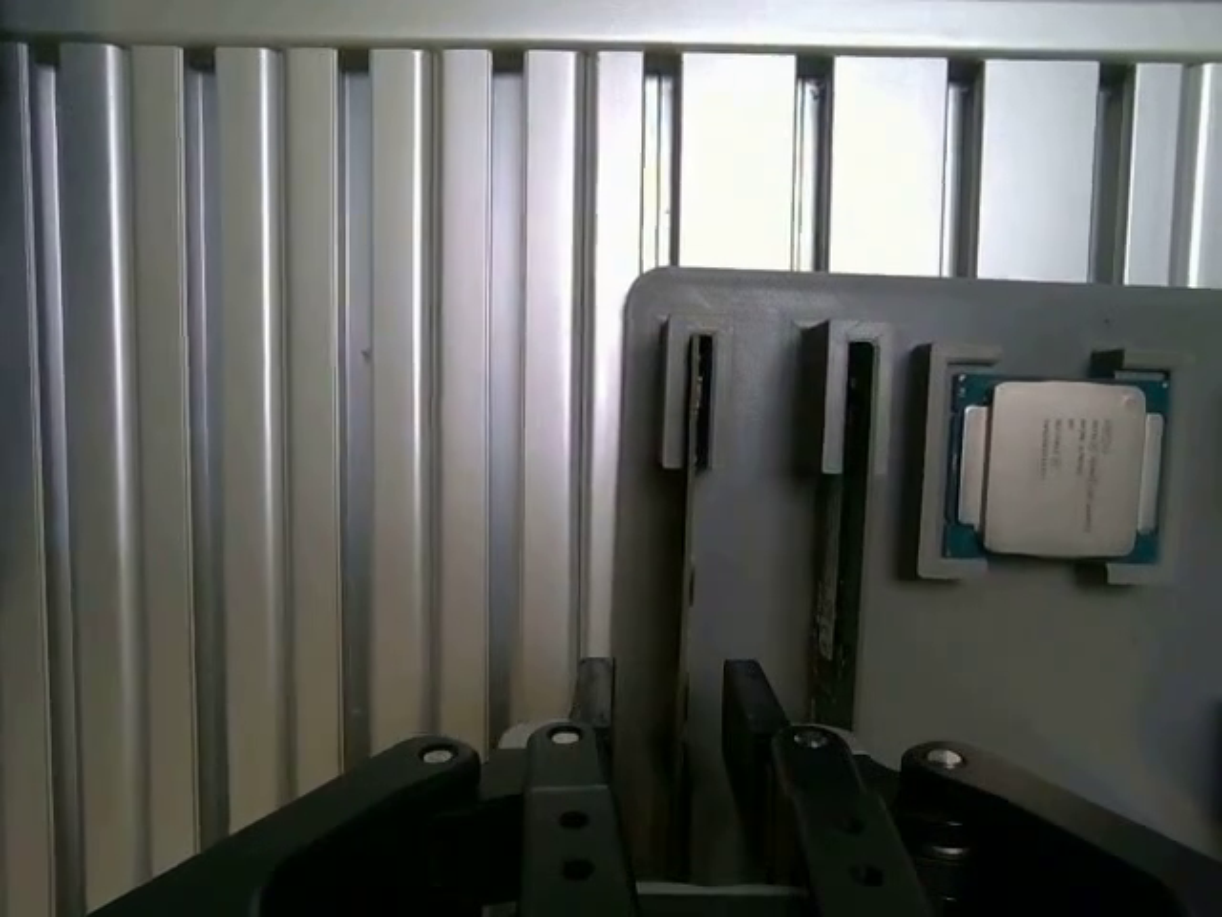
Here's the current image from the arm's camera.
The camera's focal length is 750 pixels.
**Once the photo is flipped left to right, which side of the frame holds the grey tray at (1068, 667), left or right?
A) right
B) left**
B

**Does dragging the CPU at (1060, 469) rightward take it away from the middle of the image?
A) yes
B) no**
A

